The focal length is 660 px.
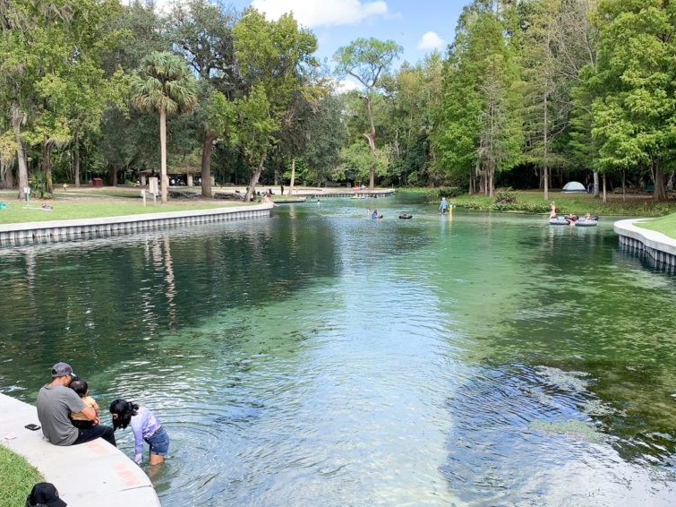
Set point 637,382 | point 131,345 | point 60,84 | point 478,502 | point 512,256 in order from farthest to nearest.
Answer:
point 60,84 → point 512,256 → point 131,345 → point 637,382 → point 478,502

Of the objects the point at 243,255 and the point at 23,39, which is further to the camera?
the point at 23,39

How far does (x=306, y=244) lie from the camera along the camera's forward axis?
111 feet

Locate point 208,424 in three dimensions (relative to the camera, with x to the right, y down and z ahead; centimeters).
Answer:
(-195, 256, 979)

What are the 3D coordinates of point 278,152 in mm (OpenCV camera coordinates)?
(-6627, -11059, 73304)

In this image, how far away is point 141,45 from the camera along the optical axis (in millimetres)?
59696

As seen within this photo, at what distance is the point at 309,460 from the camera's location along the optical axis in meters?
8.71

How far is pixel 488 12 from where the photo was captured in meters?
67.1

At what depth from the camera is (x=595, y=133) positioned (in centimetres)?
4699

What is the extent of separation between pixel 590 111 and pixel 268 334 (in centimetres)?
4628

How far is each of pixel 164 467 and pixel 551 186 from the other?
69.4m

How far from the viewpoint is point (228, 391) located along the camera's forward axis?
11268 mm

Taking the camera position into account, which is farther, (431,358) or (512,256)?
(512,256)

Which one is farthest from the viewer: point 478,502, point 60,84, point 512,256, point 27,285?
point 60,84

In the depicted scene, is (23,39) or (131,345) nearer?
(131,345)

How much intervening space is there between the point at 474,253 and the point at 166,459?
23.2 m

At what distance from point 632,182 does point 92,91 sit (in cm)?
5073

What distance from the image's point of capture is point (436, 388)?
456 inches

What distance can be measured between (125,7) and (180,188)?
64.1 ft

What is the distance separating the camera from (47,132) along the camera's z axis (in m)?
47.7

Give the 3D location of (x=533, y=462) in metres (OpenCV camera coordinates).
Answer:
(2.56, 2.75, 8.62)

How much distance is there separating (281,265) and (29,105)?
107ft

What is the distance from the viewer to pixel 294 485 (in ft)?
26.3
